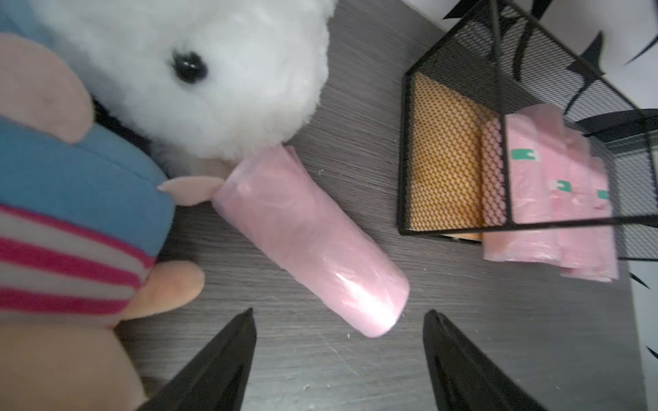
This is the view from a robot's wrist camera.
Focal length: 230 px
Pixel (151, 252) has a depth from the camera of 103 millimetres.
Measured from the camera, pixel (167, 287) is 113 millimetres away.
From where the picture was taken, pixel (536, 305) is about 289 millimetres away.
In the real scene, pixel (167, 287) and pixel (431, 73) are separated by 274 millimetres, point to point.
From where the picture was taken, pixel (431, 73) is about 237 millimetres away.
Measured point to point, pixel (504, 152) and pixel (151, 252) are 194 millimetres apart.
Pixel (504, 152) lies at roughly 138 millimetres from the camera.
